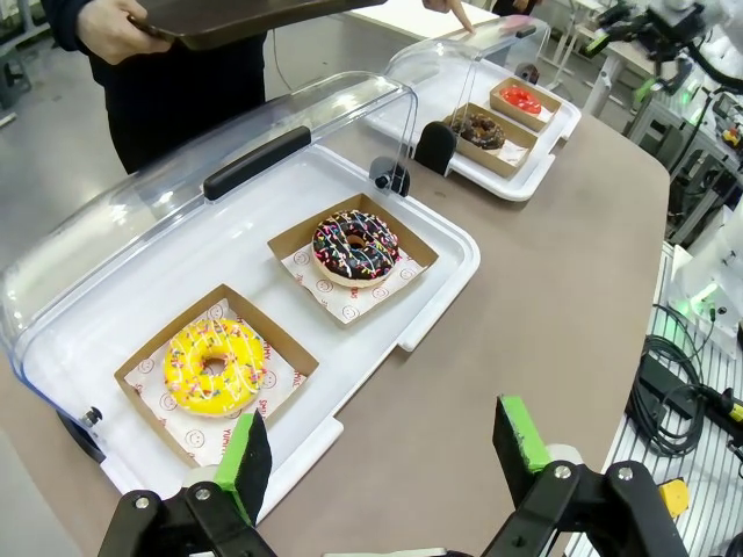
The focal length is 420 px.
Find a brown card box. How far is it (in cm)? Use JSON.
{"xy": [272, 333], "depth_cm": 38.6}
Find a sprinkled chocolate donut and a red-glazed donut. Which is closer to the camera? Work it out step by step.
Sprinkled chocolate donut: at (354, 246), depth ≈ 45.1 cm
Red-glazed donut: at (514, 95), depth ≈ 74.3 cm
Compare the depths: 45.1 < 74.3
Closer: sprinkled chocolate donut
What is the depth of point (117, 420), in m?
0.325
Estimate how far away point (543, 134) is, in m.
0.728
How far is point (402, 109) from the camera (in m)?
0.558
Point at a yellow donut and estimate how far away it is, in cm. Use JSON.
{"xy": [204, 393], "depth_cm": 33.0}
